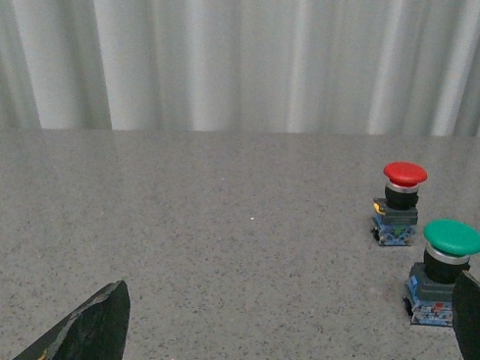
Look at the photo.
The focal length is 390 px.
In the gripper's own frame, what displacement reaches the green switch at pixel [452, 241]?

12.8 cm to the right, then 8.0 cm down, then 13.6 cm forward

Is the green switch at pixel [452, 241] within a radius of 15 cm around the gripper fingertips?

Nope

